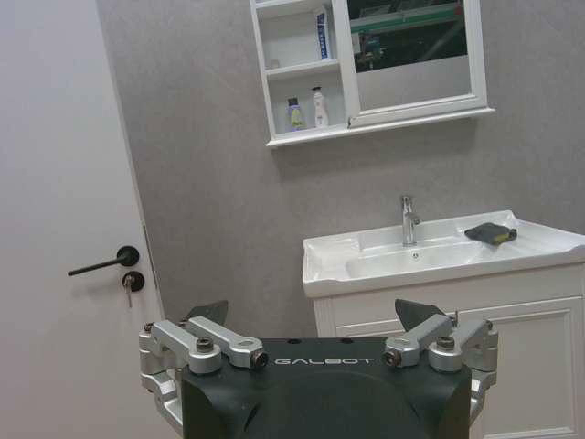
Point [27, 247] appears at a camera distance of 0.626 m.
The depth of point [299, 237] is 0.967 m.
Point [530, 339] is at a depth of 0.655 m.
